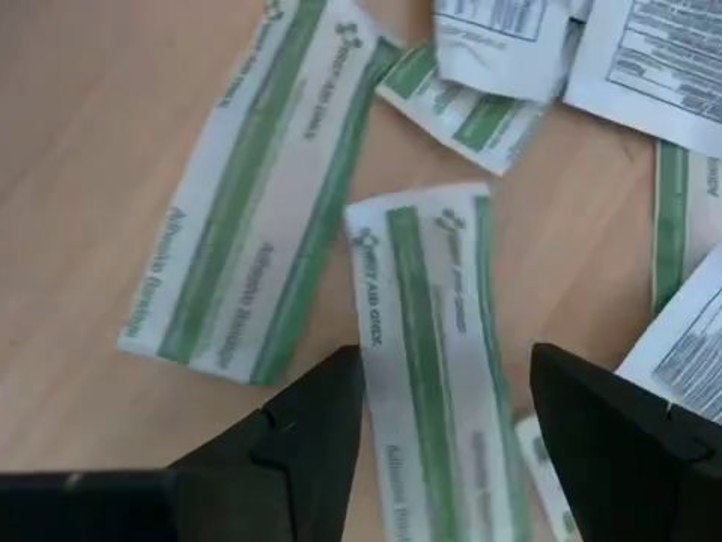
1. Suppose the green-striped packet @ (418, 232) and the green-and-white packet @ (716, 194) swapped spots. In the image, which side of the green-striped packet @ (418, 232) would the green-and-white packet @ (716, 194) then be on: right or left?
left
2. If I exchange the positions of the green-striped packet @ (418, 232) and the green-and-white packet @ (716, 194), which way does the green-striped packet @ (418, 232) travel in this photo, left or right?
right
